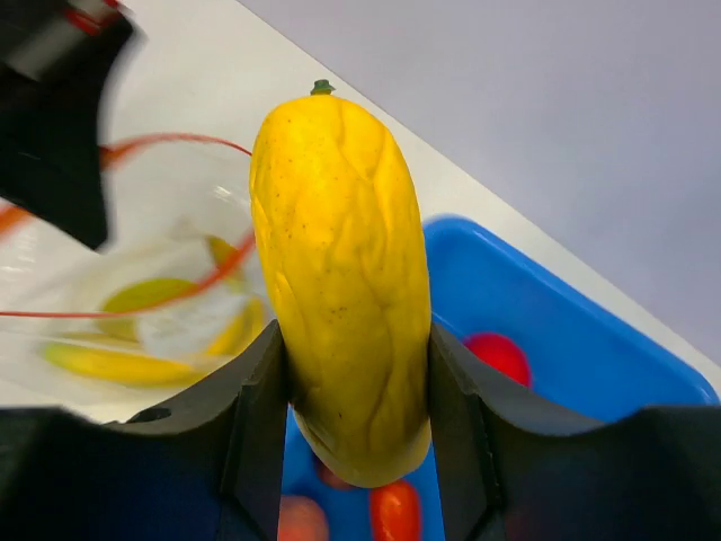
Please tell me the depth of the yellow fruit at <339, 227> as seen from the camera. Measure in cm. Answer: 10.2
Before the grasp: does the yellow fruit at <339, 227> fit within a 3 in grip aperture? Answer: yes
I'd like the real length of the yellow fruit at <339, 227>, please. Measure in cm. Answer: 11.1
